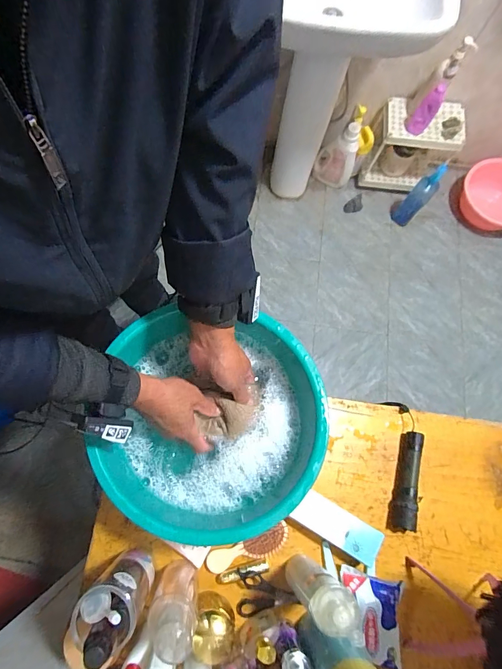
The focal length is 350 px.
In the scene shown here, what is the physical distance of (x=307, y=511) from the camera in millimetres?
563

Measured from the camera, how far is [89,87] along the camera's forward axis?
0.212 meters

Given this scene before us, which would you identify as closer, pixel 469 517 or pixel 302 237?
pixel 469 517

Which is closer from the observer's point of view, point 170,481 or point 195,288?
point 195,288

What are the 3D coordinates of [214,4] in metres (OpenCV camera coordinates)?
(-0.028, -0.210, 0.246)

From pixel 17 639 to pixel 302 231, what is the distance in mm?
1728

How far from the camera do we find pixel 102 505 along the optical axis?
0.529 m

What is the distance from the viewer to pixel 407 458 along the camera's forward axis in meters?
0.622

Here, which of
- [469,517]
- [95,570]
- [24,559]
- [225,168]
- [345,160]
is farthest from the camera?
[345,160]

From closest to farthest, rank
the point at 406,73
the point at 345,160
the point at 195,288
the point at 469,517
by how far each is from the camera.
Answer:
1. the point at 195,288
2. the point at 469,517
3. the point at 406,73
4. the point at 345,160

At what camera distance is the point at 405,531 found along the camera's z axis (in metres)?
0.587

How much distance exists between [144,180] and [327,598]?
1.591 ft

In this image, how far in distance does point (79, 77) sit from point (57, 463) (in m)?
1.465

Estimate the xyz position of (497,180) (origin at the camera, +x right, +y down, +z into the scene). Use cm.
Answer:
(111.3, -70.1, 192.0)

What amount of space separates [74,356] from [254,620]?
464 millimetres

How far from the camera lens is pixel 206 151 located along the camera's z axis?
32.7cm

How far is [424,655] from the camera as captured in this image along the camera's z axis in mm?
542

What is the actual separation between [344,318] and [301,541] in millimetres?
1226

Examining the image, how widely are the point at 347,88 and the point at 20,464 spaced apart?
195.1 centimetres

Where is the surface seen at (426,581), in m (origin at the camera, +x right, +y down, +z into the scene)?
(0.261, 0.383, 0.560)

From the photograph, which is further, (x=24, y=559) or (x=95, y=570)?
(x=24, y=559)

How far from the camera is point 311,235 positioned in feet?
5.871

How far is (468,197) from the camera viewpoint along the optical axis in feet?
6.409
